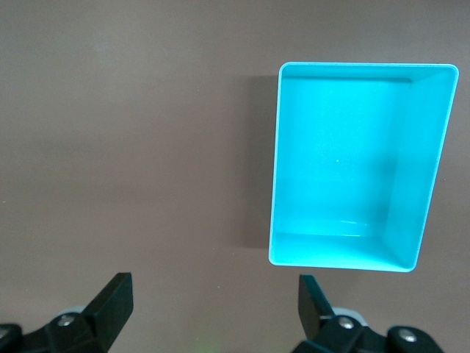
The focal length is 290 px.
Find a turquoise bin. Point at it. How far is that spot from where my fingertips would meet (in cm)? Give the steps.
Where the fingertips would meet: pixel (218, 281), depth ≈ 16.4 cm
Turquoise bin: pixel (345, 254), depth ≈ 50.1 cm
Ahead = object depth - fingertip depth = 50.1 - 16.4 = 33.7 cm
Right of the fingertips ≈ 20.3 cm
Down from the fingertips ≈ 7.5 cm
Distance = √(ahead² + right² + down²) = √(33.7² + 20.3² + 7.5²) = 40.1 cm
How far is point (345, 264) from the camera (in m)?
0.47
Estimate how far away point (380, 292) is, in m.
0.59
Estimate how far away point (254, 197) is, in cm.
55.6
